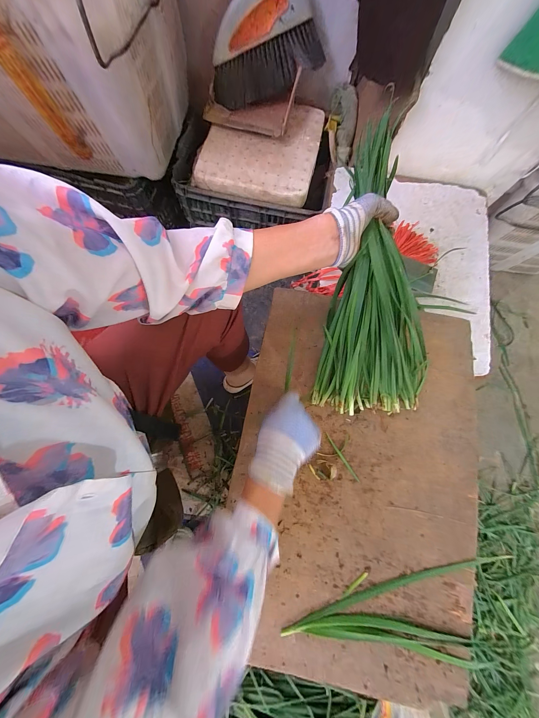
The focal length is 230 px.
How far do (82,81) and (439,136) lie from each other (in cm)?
79.9

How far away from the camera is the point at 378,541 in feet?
1.191

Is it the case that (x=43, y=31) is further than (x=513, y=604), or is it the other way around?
(x=513, y=604)

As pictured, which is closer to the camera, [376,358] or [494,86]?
[376,358]

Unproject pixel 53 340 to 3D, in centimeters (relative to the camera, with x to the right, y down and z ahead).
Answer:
(-16.9, -1.5, 17.8)

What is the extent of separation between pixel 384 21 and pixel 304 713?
5.206ft

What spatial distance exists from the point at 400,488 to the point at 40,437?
46.9 centimetres

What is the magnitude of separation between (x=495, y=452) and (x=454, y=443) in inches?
27.44

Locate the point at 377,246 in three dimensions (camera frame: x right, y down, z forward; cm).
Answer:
(14.9, -15.5, 31.2)

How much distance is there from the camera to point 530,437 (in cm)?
84.5

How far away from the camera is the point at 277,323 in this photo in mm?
454

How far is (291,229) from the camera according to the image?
0.284 meters

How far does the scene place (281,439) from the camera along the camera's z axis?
1.042 feet

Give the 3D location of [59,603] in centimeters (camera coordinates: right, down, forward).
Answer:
(-15.4, 18.0, 16.6)

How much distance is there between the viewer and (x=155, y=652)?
0.187m

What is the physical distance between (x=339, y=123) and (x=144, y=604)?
1.088 meters

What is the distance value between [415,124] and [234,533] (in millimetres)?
906

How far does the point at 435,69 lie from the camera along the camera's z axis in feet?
1.518

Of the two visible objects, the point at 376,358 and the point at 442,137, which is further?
the point at 442,137

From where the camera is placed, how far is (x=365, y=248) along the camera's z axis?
30.8cm

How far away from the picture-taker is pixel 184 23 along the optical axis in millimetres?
654

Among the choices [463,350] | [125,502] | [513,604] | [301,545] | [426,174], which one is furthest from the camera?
[513,604]

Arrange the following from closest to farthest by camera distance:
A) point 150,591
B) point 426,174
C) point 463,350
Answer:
1. point 150,591
2. point 463,350
3. point 426,174
